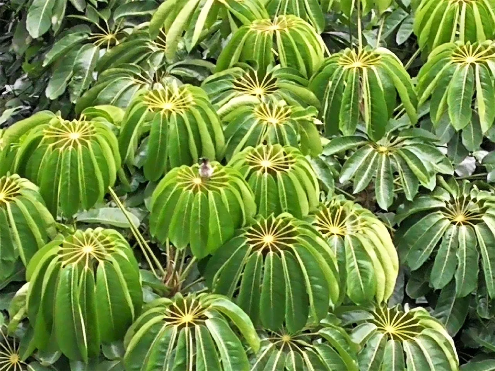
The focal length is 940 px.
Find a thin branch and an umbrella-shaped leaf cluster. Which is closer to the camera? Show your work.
Thin branch: at (139, 238), depth: about 437.5 cm
Umbrella-shaped leaf cluster: at (277, 272), depth: about 382.0 cm
Compare the depths: 382.0 < 437.5
Closer to the camera: umbrella-shaped leaf cluster
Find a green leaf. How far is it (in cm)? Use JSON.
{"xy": [272, 293], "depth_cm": 382.8}
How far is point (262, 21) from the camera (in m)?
4.82
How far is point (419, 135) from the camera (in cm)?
483.8
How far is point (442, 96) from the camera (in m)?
4.60
